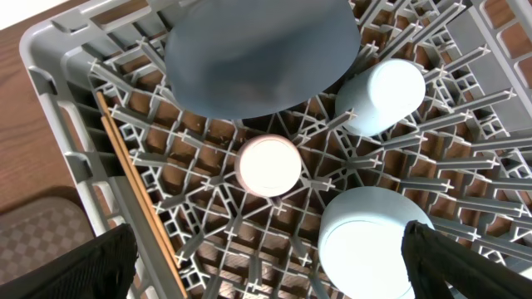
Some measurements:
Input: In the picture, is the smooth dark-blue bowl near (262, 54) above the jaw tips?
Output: yes
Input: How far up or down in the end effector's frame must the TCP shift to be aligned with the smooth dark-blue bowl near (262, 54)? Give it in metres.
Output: 0.05 m up
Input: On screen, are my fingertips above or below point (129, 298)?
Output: above
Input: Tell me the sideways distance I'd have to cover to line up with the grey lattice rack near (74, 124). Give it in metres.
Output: 0.21 m to the left
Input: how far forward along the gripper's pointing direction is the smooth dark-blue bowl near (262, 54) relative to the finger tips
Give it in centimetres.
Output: 15 cm
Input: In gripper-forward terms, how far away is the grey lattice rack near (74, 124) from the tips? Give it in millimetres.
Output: 199 mm
